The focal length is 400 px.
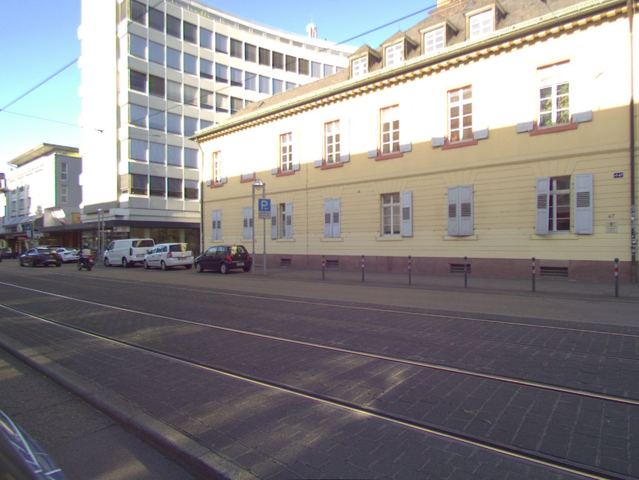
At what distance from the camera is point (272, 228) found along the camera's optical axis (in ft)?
78.7

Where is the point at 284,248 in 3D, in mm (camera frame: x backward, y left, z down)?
(-23422, 1990, 469)

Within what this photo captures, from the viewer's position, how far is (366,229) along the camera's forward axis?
1948 cm

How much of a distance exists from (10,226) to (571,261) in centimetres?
7884

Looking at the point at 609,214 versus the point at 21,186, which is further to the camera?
the point at 21,186

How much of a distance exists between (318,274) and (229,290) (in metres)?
7.20

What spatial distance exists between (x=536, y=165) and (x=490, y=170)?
1.67m

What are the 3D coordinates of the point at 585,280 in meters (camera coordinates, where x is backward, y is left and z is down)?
(-13.32, -9.15, 1.36)

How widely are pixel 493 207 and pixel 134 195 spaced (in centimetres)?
3371

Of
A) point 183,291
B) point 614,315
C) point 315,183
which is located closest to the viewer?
point 614,315

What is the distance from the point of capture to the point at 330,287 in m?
14.1

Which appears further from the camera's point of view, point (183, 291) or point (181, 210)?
point (181, 210)

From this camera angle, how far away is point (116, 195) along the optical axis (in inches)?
1536

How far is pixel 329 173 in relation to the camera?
2108 centimetres

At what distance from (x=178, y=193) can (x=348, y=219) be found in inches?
1057

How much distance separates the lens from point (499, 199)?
15266mm

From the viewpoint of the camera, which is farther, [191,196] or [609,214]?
[191,196]

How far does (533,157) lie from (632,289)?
5.61 m

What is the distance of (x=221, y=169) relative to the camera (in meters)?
27.7

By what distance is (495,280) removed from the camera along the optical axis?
14317 mm

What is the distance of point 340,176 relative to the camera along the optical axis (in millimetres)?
20584

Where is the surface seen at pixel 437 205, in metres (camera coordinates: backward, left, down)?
(-16.99, -5.13, -1.44)

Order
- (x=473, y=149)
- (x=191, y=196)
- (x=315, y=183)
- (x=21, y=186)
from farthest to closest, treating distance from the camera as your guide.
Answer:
(x=21, y=186) → (x=191, y=196) → (x=315, y=183) → (x=473, y=149)
